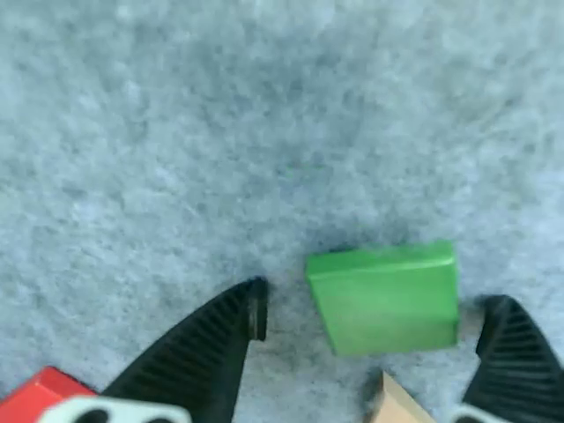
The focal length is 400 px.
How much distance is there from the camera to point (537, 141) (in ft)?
0.276

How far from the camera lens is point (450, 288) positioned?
0.313 feet

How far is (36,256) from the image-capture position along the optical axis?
11.6 centimetres

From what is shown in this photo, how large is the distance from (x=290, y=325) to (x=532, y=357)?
0.064 m

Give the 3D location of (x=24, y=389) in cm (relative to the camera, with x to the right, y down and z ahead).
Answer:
(-9.6, 6.4, 14.2)

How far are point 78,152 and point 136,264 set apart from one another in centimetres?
3.5

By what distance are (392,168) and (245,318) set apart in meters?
0.053

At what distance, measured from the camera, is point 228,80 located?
0.272 ft

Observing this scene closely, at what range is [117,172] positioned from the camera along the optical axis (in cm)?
9.8

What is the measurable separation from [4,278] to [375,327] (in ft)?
0.369

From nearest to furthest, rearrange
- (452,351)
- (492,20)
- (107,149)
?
(492,20) → (107,149) → (452,351)

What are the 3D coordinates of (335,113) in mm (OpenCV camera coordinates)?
(9, -21, 85)

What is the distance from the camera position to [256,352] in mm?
132

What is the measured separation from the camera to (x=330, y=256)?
0.100 metres

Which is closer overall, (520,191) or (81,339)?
(520,191)

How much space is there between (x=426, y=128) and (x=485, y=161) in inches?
0.61

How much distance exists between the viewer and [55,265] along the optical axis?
4.62 inches

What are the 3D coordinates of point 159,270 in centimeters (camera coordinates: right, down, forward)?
(-3.8, 1.7, 11.5)

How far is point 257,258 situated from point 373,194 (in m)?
0.036

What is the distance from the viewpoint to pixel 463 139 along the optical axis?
85 mm

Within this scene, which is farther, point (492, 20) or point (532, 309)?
point (532, 309)

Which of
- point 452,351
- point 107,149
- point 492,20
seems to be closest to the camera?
point 492,20
